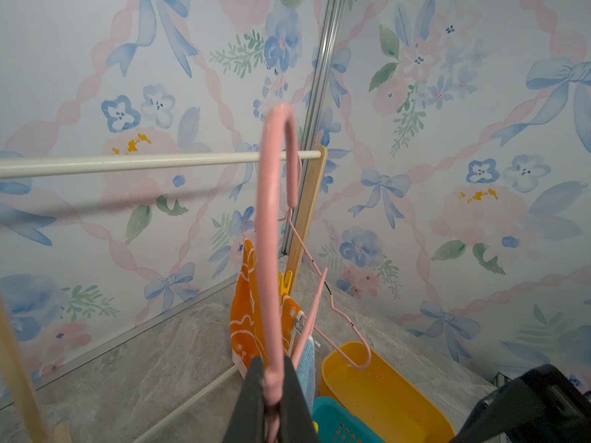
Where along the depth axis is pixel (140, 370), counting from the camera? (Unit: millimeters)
Approximately 481 millimeters.
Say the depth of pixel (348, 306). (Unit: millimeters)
Approximately 813 millimeters.
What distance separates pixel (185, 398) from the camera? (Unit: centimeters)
Approximately 46.3 centimeters.
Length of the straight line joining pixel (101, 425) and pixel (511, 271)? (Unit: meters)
Approximately 0.925 meters.
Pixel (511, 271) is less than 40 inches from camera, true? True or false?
True.
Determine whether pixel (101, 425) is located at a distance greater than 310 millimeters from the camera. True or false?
True.
